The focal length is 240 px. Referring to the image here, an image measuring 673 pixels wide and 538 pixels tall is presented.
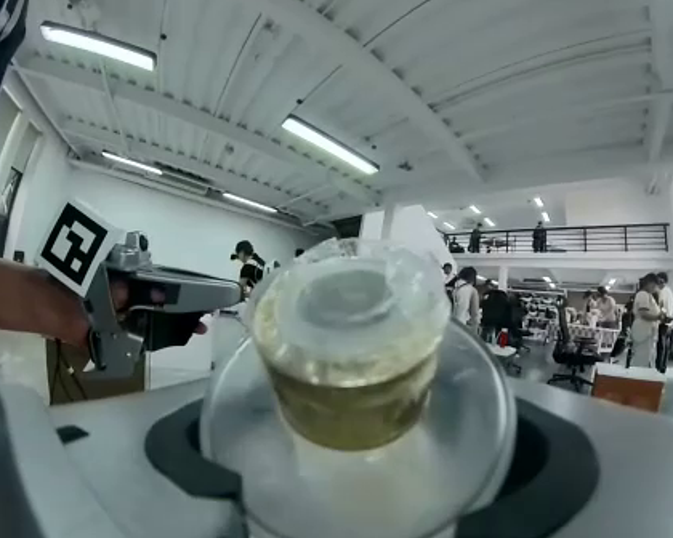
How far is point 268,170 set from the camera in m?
3.953

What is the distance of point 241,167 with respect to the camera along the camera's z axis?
13.020ft

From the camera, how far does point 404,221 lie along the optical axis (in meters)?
4.075

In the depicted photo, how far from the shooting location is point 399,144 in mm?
2540

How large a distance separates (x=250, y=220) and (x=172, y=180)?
1.935 m

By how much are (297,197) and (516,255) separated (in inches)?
201.17

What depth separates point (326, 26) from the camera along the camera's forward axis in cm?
116.5

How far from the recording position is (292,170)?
3.791m

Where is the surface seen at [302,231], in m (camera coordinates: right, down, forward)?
(-0.862, -0.924, 5.935)

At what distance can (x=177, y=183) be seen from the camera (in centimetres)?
451.5

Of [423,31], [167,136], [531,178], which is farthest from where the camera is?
[167,136]

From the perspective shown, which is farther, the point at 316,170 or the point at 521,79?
the point at 316,170

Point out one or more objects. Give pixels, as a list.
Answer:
- clear lidded container (354, 354)

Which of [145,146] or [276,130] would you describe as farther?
[145,146]

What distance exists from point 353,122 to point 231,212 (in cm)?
392.2

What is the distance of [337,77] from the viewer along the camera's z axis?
1697mm

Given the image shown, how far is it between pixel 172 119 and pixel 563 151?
15.835 feet

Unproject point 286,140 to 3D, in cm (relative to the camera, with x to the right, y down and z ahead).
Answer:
(-69.0, -167.5, 289.8)
